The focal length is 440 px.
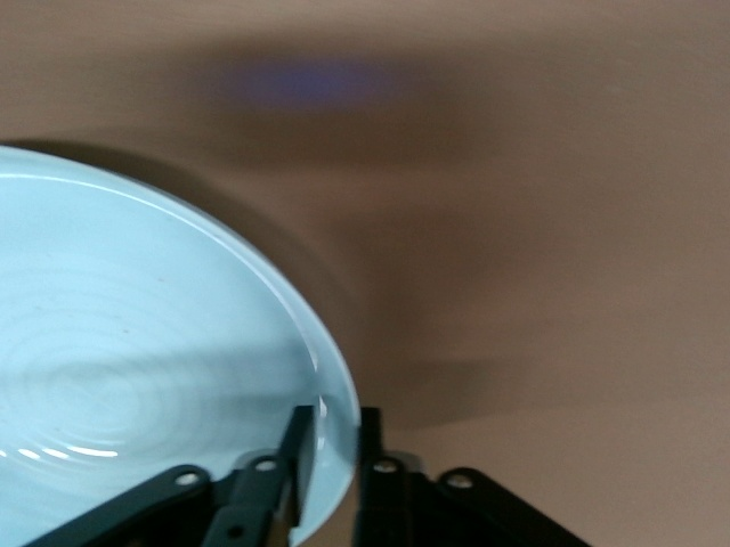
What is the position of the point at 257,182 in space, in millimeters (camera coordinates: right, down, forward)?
(-32, -27, 128)

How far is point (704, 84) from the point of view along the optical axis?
12.0 centimetres

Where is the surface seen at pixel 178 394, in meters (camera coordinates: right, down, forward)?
(-0.064, 0.041, 0.149)

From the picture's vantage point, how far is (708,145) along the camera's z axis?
0.421 ft

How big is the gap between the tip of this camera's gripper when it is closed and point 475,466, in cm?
6.8

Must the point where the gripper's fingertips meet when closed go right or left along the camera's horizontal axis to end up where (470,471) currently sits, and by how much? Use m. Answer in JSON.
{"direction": "right", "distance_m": 0.037}

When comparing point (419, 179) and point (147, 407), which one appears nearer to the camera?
point (419, 179)

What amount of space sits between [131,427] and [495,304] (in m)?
0.13

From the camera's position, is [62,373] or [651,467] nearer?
[62,373]

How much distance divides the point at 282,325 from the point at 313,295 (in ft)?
0.05

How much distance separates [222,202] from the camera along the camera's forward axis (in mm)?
130

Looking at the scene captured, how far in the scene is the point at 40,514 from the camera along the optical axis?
0.542ft

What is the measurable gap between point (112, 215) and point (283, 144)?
0.05 meters

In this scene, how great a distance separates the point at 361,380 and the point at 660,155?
0.12 m

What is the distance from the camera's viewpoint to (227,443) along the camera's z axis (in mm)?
157

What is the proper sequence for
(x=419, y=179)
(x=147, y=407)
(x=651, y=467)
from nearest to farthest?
(x=419, y=179)
(x=147, y=407)
(x=651, y=467)

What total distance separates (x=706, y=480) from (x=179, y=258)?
0.25m

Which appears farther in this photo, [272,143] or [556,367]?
[556,367]

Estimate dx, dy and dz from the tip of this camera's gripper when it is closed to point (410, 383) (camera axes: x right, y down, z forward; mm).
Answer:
(27, -19, 3)

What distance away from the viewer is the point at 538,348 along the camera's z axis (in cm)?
16.2

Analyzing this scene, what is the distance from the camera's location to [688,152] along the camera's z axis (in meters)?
0.13

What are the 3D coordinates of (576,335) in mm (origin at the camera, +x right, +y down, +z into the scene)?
(76, 22, 160)

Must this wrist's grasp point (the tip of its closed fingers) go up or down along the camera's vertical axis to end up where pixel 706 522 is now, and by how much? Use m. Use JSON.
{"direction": "down", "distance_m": 0.063}

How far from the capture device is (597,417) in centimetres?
18.0

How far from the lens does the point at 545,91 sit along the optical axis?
0.392 feet

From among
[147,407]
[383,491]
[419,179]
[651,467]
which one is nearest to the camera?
[383,491]

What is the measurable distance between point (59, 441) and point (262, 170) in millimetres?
123
